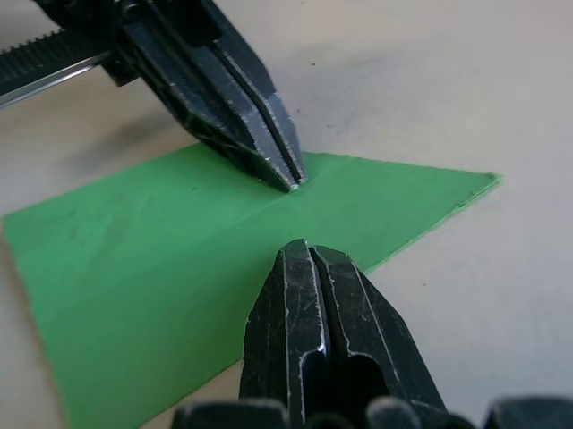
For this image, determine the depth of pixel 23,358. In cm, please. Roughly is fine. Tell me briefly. 9 cm, roughly.
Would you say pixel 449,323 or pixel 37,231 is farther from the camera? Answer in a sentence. Pixel 37,231 is more distant.
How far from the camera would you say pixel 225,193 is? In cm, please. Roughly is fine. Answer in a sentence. Its depth is about 12 cm.
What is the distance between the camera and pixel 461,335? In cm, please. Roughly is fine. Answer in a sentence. The depth is 9 cm.
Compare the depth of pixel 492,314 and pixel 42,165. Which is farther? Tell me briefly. Pixel 42,165, by depth.
